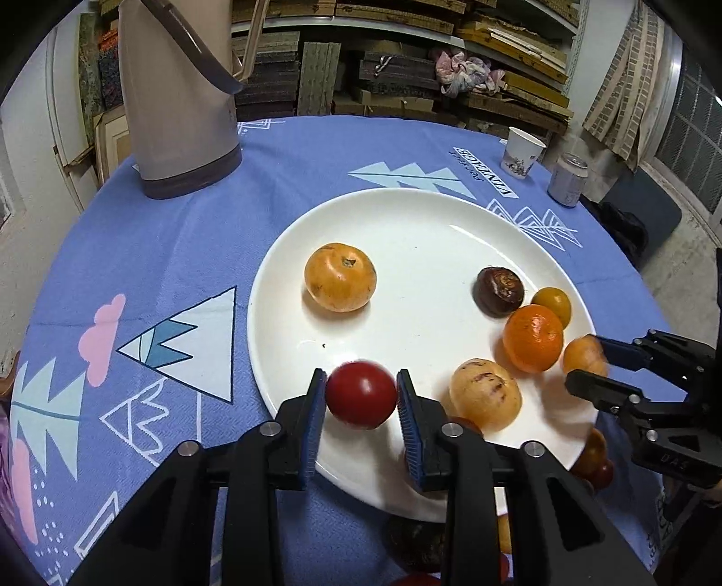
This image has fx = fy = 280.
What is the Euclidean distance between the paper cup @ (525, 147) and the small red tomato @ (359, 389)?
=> Just about 48.4 cm.
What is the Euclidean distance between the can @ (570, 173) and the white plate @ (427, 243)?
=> Just about 35.2 cm.
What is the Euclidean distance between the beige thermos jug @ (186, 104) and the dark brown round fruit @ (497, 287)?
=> Just about 36.0 cm.
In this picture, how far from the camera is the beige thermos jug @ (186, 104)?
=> 19.7 cm from the camera.
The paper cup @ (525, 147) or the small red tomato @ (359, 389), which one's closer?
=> The small red tomato sits closer.
